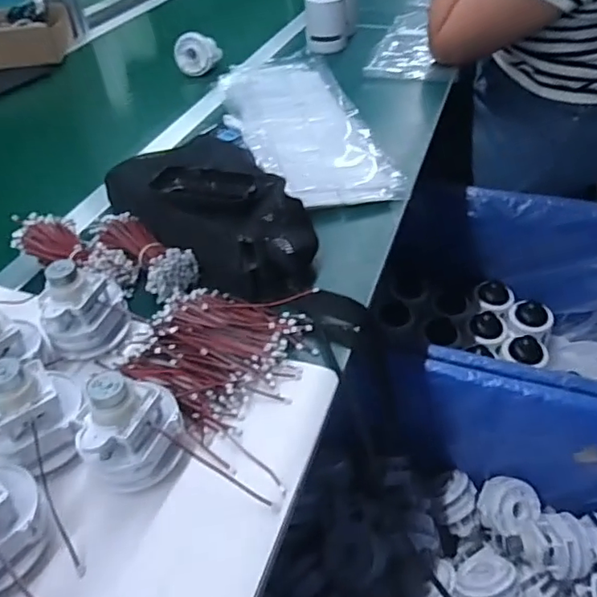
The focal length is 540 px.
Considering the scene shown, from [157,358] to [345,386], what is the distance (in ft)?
1.150

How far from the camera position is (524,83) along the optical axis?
95.7 centimetres

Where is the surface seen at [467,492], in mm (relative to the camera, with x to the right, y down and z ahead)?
(232, 265, 761)

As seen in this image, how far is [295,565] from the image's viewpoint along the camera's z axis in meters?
0.670

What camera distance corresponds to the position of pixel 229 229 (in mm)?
506

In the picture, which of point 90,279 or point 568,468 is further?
point 568,468

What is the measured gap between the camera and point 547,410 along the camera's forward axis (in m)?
0.653

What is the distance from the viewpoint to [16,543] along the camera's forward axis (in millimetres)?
337

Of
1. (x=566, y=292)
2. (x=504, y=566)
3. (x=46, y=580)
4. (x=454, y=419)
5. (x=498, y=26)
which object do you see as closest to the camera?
(x=46, y=580)

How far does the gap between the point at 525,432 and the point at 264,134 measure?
0.526 m

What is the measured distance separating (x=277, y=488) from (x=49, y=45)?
1080mm

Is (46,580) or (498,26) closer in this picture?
(46,580)

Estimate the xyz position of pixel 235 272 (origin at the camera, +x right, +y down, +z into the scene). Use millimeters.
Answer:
(-60, -25, 512)

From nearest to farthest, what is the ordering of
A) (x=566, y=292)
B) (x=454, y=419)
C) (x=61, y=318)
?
(x=61, y=318) < (x=454, y=419) < (x=566, y=292)

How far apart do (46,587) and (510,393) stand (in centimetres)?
52.2

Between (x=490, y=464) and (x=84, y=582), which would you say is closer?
(x=84, y=582)

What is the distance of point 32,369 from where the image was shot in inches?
15.94

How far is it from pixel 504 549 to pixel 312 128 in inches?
24.74

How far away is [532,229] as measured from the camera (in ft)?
3.156

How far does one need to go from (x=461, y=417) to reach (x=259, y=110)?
0.525 m

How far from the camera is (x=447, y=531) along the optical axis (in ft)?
2.532

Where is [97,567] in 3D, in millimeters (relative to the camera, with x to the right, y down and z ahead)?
(-128, 171, 358)

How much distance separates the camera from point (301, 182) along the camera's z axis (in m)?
0.662
